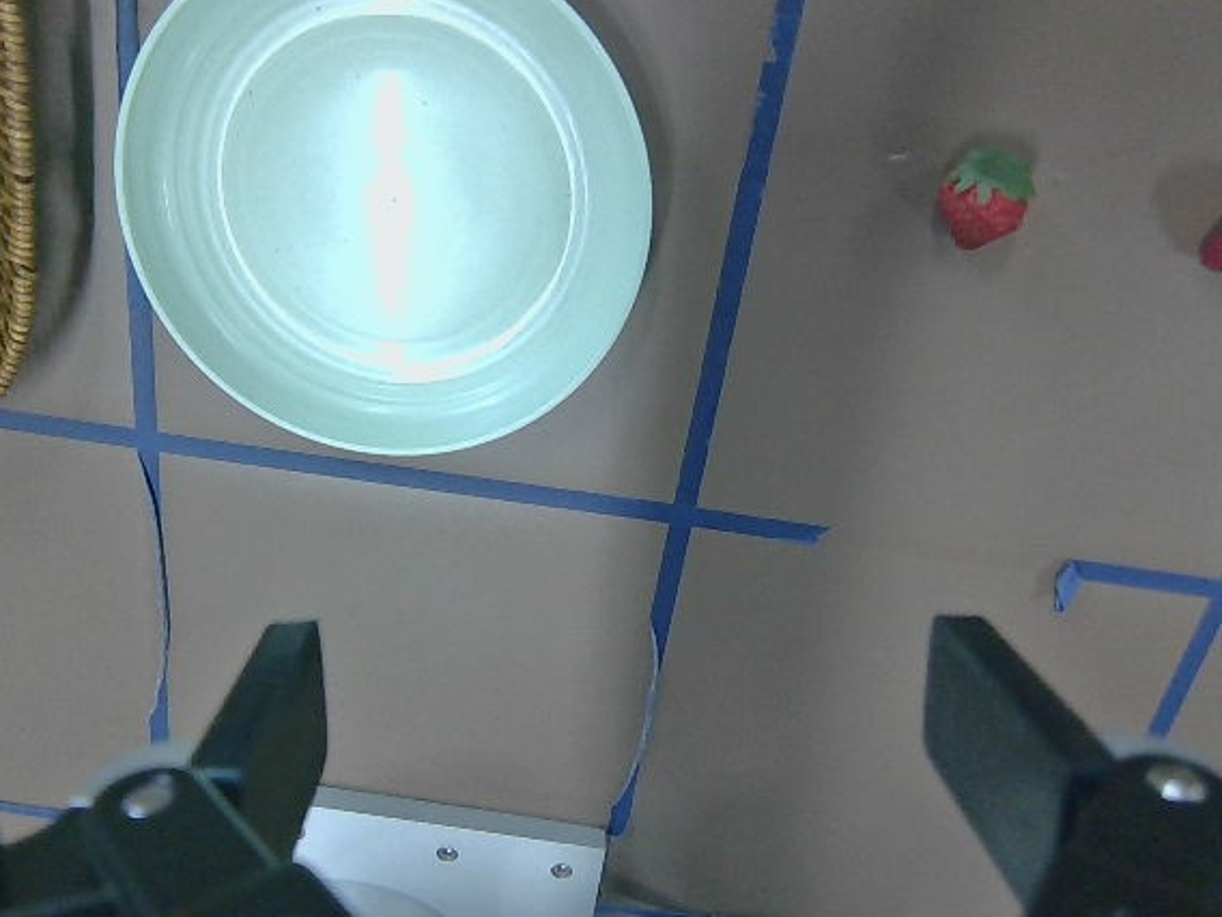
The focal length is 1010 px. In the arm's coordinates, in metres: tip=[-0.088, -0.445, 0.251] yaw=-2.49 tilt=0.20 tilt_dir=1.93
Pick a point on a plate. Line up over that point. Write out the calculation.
Plate: pixel (384, 158)
Where the gripper would land: (629, 262)
Offset right in the picture: about -0.091 m
Offset up in the picture: about 0.036 m
Picture right, in the arm's axes = (cos(yaw), sin(yaw)) = (cos(-2.49), sin(-2.49)) = (-0.795, -0.606)
Picture up, in the arm's axes = (-sin(yaw), cos(yaw)) = (0.606, -0.795)
Move = offset right * picture right + offset up * picture up = -0.091 * (-0.795, -0.606) + 0.036 * (0.606, -0.795) = (0.094, 0.027) m
New position = tip + move = (-0.088, -0.445) + (0.094, 0.027) = (0.006, -0.418) m
Distance to move = sqrt(0.094^2 + 0.027^2) = 0.098 m
Lined up already (within 0.02 m)? 0.098 >= 0.02, so no
